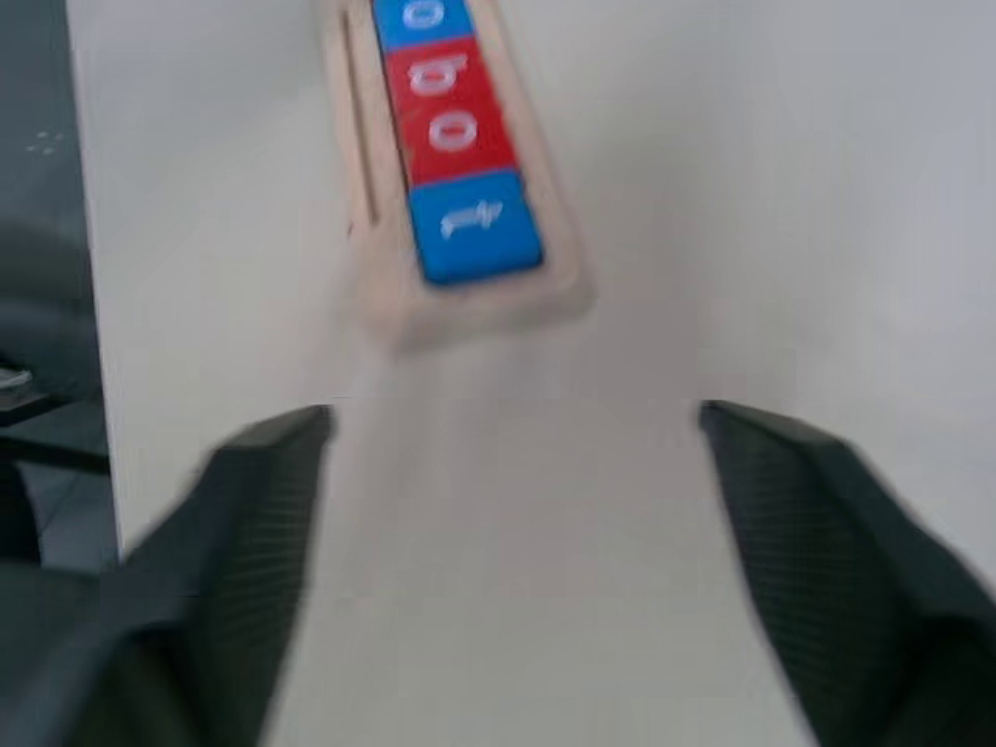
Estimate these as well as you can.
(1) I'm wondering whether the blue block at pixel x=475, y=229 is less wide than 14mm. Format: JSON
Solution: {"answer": false}
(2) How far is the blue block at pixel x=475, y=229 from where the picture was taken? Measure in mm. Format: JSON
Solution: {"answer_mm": 171}
